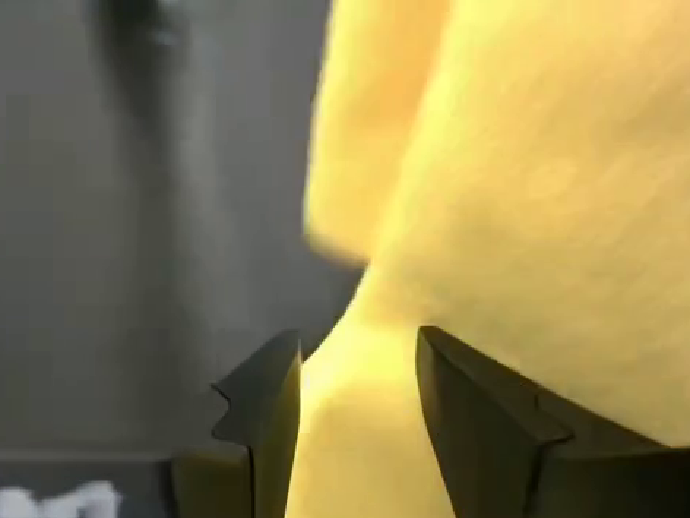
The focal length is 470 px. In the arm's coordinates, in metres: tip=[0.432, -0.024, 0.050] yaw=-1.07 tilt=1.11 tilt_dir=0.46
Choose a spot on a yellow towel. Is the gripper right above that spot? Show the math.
Yellow towel: pixel (541, 185)
Going straight down, the gripper lands at: (351, 365)
Offset right in the image ≈ 0.032 m
Offset up in the image ≈ 0.013 m
Image right, in the arm's axes = (cos(yaw), sin(yaw)) = (cos(-1.07), sin(-1.07)) = (0.480, -0.877)
Image up, in the arm's axes = (-sin(yaw), cos(yaw)) = (0.877, 0.480)
Move = offset right × image right + offset up × image up = 0.032 × (0.480, -0.877) + 0.013 × (0.877, 0.480) = (0.027, -0.022) m
New position = tip + move = (0.432, -0.024) + (0.027, -0.022) = (0.459, -0.046) m
Length of the move = √(0.027² + (-0.022)²) = 0.035 m
Lined up (within 0.02 m)? 0.035 ≥ 0.02, so no
